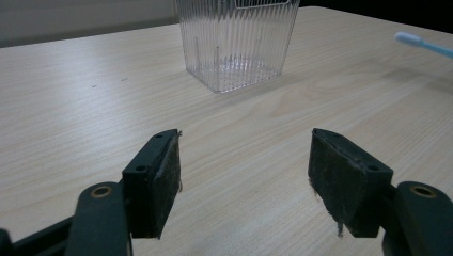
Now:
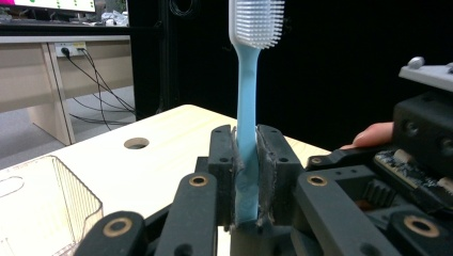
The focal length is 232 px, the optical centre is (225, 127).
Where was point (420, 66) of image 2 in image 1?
out of view
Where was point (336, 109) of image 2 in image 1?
out of view
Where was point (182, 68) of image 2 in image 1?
out of view
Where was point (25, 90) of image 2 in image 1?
[156, 12]
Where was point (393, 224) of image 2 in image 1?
on the gripper
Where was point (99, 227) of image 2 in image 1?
on the gripper
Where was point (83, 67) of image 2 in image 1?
out of view
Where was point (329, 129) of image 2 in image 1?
out of view
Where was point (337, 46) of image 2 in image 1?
out of view
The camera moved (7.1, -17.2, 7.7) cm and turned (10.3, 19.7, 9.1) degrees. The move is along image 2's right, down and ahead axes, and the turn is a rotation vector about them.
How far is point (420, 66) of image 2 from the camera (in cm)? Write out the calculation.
In image 1: out of view, so can't triangulate
Depth ≈ 11.8 cm
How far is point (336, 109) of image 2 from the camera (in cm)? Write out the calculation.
In image 1: out of view, so can't triangulate
Depth ≈ 100.3 cm
